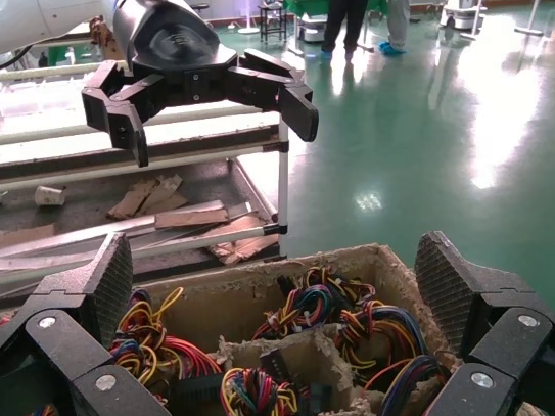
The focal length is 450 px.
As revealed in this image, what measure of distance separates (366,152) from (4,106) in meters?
2.070

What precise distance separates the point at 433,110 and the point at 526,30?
9.509ft

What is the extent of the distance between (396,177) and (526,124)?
4.247ft

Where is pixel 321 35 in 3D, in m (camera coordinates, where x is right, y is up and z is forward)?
(0.458, 1.839, 4.850)

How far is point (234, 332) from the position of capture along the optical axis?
1.501 ft

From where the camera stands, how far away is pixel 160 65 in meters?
0.302

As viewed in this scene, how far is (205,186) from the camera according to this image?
5.156 feet

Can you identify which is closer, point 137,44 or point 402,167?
point 137,44

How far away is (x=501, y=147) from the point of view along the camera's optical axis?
288.5cm

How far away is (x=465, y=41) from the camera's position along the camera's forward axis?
521.4 cm

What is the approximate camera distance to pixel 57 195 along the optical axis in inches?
57.44

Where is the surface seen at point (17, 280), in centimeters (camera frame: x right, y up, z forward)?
(-68.1, -19.0, 110.9)

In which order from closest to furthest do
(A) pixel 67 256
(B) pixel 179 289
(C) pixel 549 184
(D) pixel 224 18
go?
(B) pixel 179 289, (A) pixel 67 256, (C) pixel 549 184, (D) pixel 224 18

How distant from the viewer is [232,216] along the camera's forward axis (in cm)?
138.6

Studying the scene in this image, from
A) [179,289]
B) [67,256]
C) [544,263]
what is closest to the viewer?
[179,289]

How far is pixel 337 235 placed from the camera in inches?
81.45

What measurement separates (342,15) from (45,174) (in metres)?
3.864

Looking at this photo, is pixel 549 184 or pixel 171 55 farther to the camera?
pixel 549 184

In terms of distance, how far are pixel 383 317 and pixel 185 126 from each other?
85.2 centimetres

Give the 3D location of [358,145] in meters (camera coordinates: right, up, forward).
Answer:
(0.507, 0.395, 2.899)

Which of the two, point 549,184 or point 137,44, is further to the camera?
point 549,184

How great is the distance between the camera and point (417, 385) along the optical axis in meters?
0.360

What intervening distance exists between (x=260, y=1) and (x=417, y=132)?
345.7 cm
